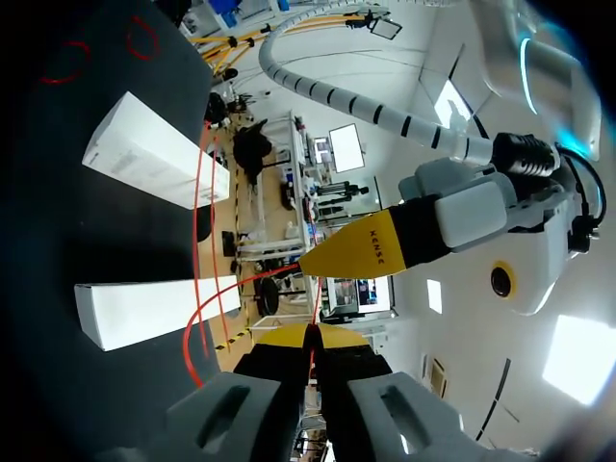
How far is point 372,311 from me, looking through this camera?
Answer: 2.01 metres.
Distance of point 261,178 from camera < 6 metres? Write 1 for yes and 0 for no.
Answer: 1
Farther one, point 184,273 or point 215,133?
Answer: Point 215,133.
